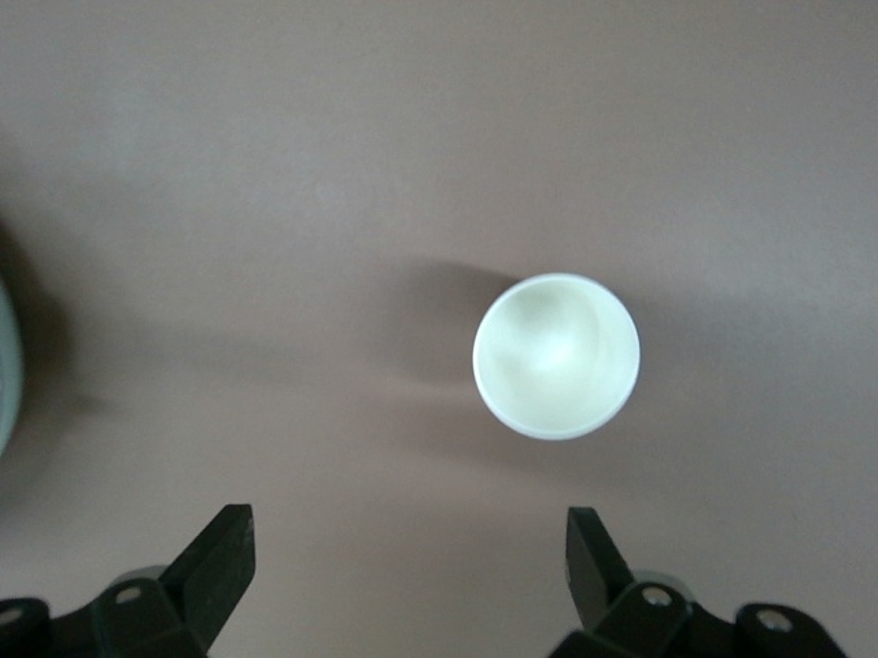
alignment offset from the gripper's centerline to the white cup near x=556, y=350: 79 mm right, 38 mm up.
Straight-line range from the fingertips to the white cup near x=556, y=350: 188 mm.
